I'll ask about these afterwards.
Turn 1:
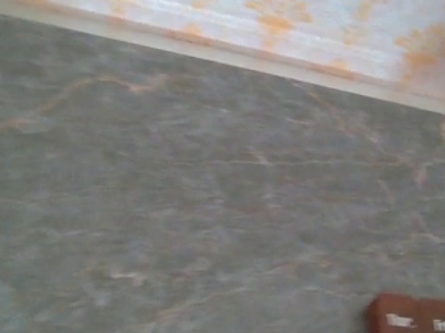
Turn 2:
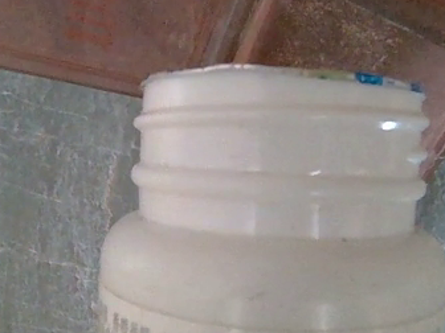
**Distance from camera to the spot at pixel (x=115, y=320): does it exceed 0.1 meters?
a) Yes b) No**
b

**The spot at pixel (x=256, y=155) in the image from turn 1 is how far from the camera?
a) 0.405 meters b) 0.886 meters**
a

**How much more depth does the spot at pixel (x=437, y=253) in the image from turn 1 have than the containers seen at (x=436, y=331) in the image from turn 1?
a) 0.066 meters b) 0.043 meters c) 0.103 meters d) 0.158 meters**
a

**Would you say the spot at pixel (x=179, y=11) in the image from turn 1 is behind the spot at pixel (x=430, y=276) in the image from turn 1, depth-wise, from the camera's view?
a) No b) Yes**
b

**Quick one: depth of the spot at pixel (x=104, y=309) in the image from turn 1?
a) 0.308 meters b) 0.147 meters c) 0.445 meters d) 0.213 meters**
a

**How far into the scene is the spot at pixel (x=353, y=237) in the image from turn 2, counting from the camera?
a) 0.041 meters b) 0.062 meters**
b

